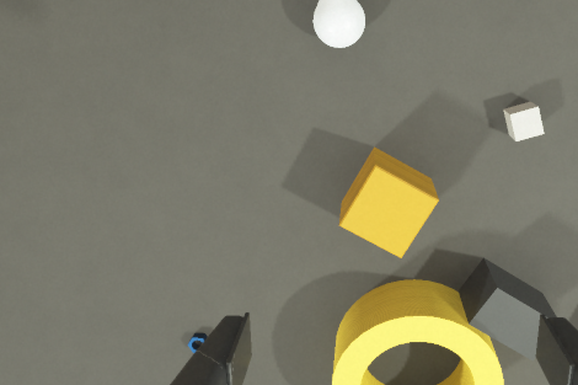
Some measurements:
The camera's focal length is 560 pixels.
Q1. In gripper-forward terms, how far away is the block @ (504,308) from the tips?
A1. 175 mm.

Q2. Along the approach axis only, how far from the fingertips to the block @ (387,203)?
A2. 173 mm.

Q3. What's the remaining forward stroke to pixel (422,229)?
A3. 217 mm.

Q4. teleop check: sideways distance from claw to the cube @ (524,121)?
A4. Right: 91 mm.

